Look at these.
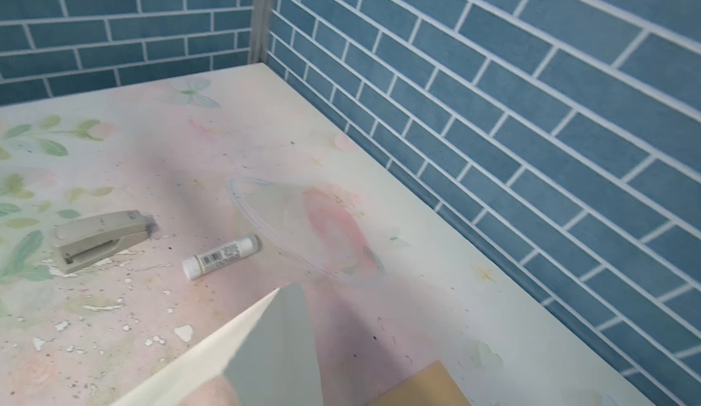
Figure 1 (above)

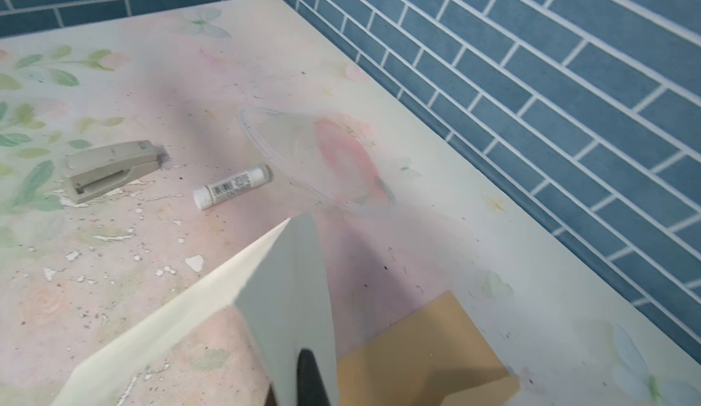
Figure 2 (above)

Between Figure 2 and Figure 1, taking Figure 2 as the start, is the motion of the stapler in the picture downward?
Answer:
yes
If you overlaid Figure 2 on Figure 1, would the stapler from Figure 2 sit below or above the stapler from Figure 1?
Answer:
above
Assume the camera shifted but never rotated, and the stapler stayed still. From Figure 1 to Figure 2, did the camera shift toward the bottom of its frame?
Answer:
yes
